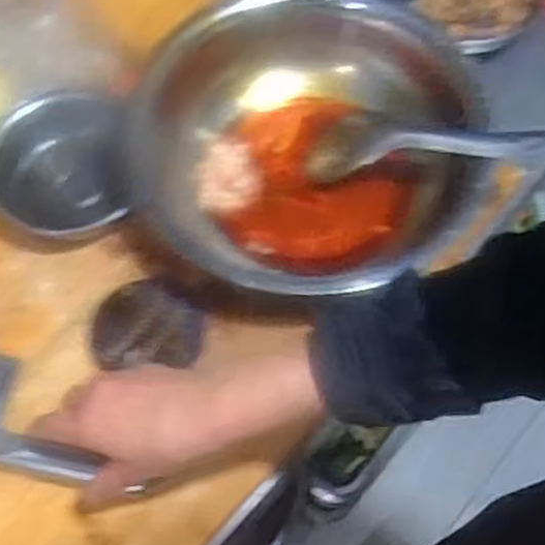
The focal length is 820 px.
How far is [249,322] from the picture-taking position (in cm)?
64.2

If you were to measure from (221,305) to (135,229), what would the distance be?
0.318ft

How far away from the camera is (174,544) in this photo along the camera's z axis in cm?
57.7

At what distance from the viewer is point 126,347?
0.64 meters

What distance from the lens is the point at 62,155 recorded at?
70.5 cm

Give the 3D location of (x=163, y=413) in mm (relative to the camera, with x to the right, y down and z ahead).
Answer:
(-64, 83, 479)

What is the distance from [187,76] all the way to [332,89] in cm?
12.6

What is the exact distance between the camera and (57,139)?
0.70 metres

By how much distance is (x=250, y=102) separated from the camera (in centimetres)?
72.5

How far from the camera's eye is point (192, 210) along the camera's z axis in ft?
2.27

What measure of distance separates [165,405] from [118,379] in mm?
52

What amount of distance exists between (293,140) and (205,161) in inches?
3.07

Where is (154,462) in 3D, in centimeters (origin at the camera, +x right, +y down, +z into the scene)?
(-7.1, 11.5, 48.7)

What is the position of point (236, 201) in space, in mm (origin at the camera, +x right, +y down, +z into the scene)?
(-31, -59, 699)

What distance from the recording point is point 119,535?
57.2cm

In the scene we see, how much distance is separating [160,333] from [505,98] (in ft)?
1.28

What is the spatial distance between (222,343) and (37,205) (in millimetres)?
203

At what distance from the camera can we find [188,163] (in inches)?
27.93
